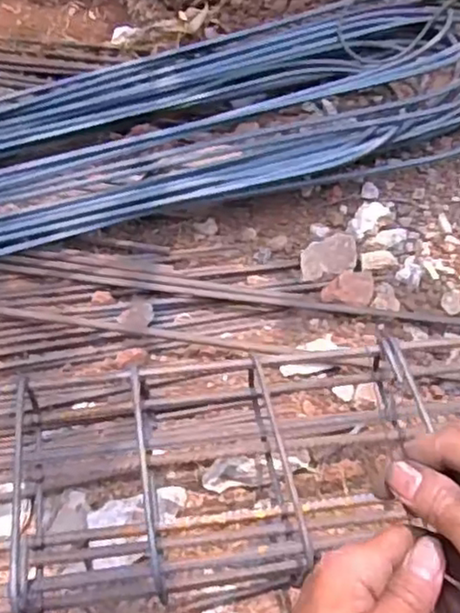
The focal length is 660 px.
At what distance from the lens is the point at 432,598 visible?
0.324 meters

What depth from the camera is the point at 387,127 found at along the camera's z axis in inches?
43.02

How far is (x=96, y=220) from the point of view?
44.10 inches

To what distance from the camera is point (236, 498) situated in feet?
3.028

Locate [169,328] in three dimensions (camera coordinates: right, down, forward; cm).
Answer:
(-10.0, 3.5, 107.8)

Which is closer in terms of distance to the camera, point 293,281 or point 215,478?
point 215,478

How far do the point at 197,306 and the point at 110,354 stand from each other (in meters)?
0.164

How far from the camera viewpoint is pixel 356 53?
121.0cm

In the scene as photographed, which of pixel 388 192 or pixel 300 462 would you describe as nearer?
pixel 300 462

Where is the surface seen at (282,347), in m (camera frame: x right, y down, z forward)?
(0.080, 0.064, 1.044)

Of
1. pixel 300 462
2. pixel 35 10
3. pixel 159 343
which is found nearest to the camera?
pixel 300 462

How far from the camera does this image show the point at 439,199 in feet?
3.747

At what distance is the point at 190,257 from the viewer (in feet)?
3.729

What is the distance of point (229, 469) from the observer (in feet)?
2.991

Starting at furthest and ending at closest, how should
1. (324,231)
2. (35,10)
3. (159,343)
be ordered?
(35,10)
(324,231)
(159,343)

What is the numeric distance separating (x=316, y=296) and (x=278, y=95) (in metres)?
0.401

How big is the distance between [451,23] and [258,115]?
0.361 meters

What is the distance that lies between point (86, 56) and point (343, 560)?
134.5 centimetres

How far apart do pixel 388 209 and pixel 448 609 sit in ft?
2.867

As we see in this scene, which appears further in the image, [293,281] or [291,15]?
[291,15]

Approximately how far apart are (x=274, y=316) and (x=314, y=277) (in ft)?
0.296

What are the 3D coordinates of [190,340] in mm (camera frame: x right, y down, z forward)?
(-64, 53, 1046)

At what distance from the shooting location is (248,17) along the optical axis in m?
1.379
